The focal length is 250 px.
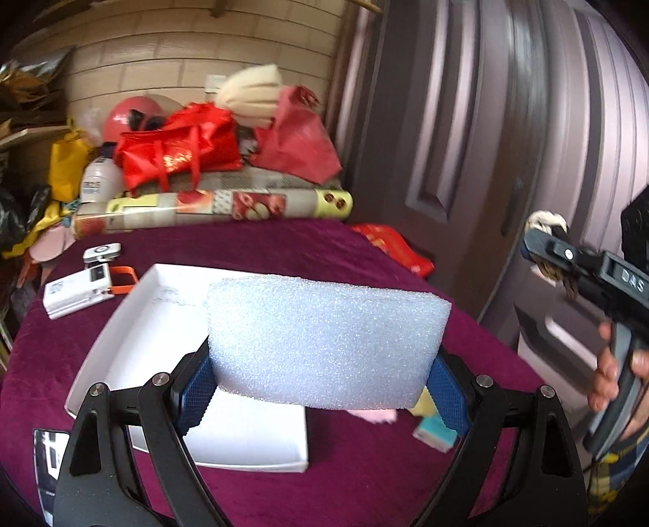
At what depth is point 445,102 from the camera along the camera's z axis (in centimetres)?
67.3

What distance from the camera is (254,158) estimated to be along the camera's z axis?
83.0cm

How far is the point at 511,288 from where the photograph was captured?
0.58 metres

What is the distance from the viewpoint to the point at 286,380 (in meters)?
0.09

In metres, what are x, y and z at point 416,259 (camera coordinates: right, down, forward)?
(0.350, -0.021, 0.865)

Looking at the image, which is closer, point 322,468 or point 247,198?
point 322,468

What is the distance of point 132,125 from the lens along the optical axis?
539 mm

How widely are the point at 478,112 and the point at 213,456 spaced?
99.9 centimetres

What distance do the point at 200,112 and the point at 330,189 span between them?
526 millimetres

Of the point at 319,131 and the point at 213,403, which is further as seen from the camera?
the point at 319,131

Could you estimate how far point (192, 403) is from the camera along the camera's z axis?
6.6 centimetres

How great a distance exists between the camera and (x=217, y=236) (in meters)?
0.59

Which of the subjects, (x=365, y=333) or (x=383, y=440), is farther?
(x=383, y=440)

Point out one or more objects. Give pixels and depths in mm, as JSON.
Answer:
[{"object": "pale foam block", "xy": [325, 345], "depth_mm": 87}, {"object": "rolled mat", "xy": [211, 209], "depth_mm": 627}, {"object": "white tray", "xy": [162, 324], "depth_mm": 311}, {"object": "purple cloth", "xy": [284, 251], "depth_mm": 581}]

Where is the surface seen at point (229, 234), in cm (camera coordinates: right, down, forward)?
(-23.5, -7.9, 61.2)

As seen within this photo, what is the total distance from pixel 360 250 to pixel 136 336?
1.803 feet

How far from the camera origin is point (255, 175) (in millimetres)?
765

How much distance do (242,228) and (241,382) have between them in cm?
60.9
